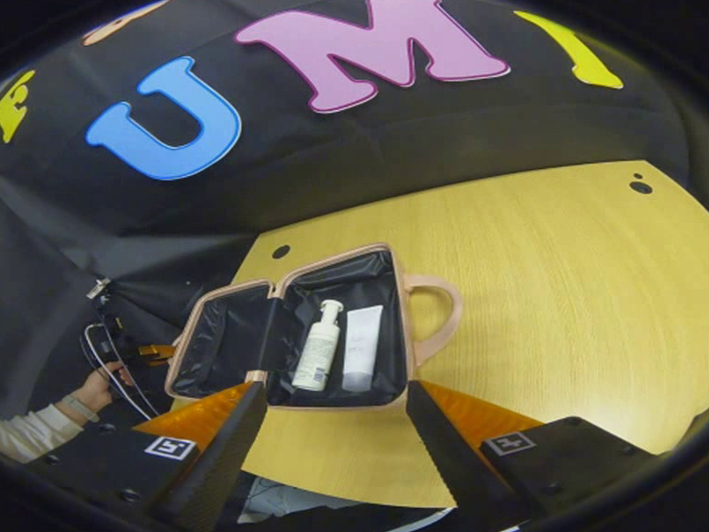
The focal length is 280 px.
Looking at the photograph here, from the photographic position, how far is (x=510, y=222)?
17.22 inches

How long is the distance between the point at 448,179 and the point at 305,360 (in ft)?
1.618

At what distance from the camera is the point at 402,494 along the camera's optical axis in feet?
0.675

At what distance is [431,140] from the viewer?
1.502 feet

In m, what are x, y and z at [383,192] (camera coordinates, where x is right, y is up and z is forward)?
(0.068, 0.188, 0.598)

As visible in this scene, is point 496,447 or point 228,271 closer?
point 496,447

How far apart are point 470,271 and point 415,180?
27.0 centimetres

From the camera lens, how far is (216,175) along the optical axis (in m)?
0.507

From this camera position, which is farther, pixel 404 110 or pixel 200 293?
pixel 200 293

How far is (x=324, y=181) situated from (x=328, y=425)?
513 millimetres

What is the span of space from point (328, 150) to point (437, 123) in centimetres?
21.6

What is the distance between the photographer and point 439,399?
0.113 metres

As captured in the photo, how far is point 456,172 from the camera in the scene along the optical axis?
530 mm

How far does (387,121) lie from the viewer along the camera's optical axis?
1.390 feet

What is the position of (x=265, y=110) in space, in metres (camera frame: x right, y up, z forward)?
(-0.142, 0.316, 0.387)

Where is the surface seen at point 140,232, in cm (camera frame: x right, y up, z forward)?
(-53.0, 11.7, 53.5)

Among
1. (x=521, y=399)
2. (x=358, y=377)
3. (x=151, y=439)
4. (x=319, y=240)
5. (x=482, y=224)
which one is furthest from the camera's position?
(x=319, y=240)

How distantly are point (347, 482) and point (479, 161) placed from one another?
66.5cm

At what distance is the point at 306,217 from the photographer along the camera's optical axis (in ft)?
2.223

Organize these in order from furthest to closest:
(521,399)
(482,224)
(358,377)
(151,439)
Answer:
(482,224) → (358,377) → (521,399) → (151,439)

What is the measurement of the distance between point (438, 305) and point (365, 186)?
1.103ft

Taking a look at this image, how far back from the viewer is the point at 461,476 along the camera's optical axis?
0.062 metres
